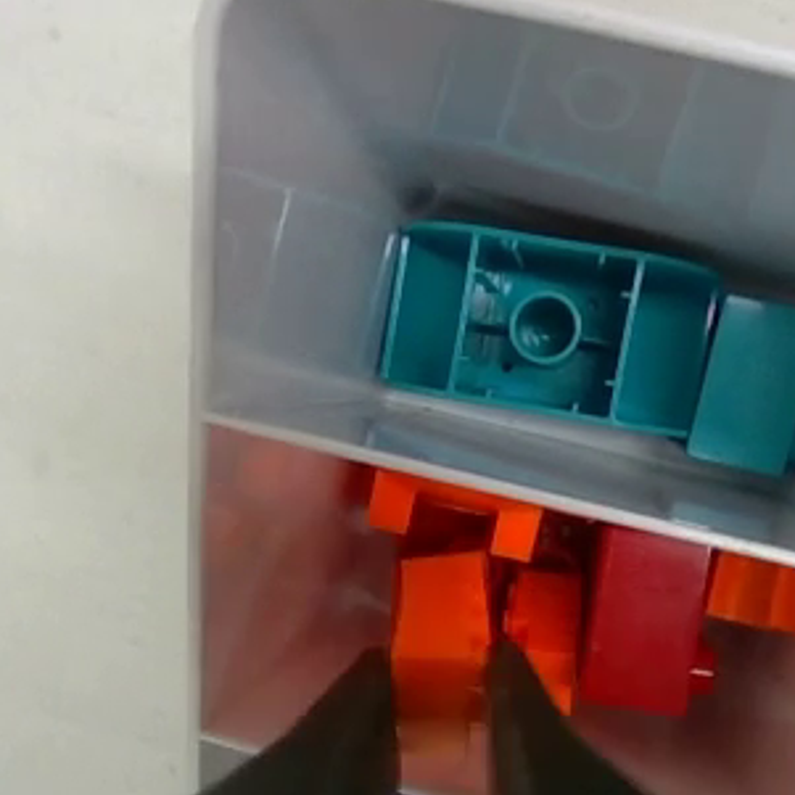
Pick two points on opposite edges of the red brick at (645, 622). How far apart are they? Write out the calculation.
Physical size ≈ 1.9 cm
Endpoints: (590, 614), (700, 631)
Size in the image = √((700 − 590)² + (631 − 614)²) = 111 px
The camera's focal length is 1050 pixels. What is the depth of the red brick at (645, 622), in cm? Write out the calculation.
Distance from the camera = focal length × physical size / size in the image = 1050 × 1.9 / 111 = 18.0 cm
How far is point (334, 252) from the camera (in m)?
0.16
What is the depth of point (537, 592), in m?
0.20
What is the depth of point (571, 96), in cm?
11.8
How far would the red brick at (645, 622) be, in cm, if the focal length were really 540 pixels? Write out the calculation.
Distance from the camera = focal length × physical size / size in the image = 540 × 1.9 / 111 = 9.2 cm
